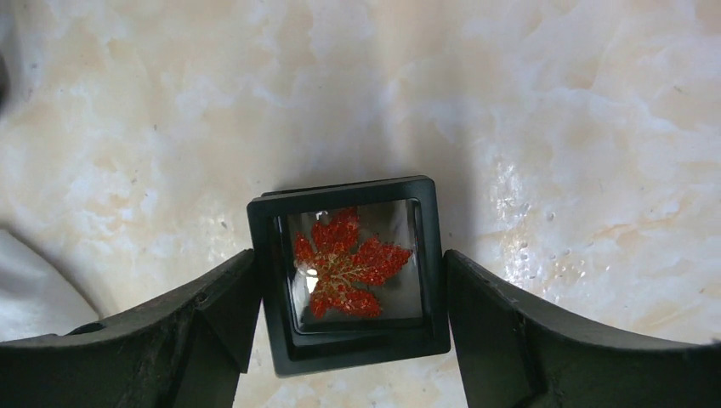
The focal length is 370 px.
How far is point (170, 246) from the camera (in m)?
0.175
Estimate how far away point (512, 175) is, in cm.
14.9
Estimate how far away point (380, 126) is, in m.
0.153
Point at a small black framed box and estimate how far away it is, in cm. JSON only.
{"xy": [346, 237], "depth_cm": 14.3}
